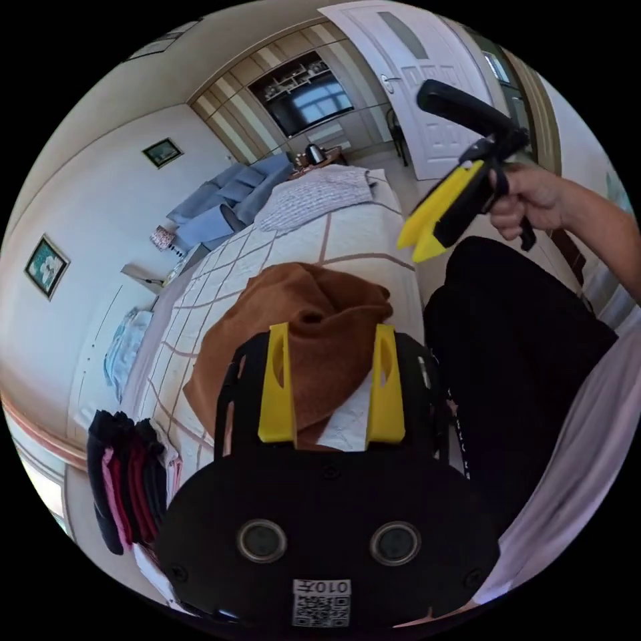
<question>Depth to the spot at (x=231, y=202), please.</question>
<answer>It's about 2.34 metres away.</answer>
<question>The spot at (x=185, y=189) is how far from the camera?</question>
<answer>It's 1.99 metres away.</answer>
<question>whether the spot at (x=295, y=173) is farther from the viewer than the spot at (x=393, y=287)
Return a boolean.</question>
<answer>True</answer>
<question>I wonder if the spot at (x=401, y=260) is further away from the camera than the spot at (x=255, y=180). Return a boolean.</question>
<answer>False</answer>
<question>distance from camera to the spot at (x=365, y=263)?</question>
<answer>The depth is 0.36 metres.</answer>
